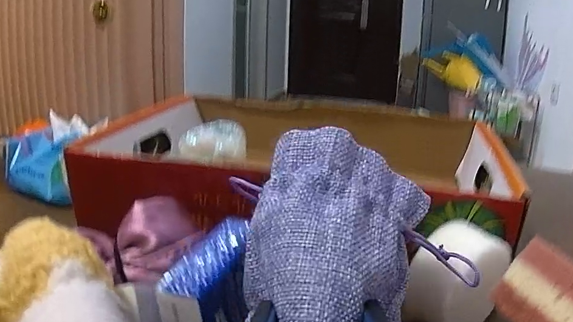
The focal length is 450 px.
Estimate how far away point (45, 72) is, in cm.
48.6
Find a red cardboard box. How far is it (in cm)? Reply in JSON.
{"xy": [100, 184], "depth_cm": 30.4}
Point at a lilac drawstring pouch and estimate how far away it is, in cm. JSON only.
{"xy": [326, 248], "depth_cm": 15.0}
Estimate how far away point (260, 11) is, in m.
3.816
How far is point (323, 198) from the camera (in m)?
0.165
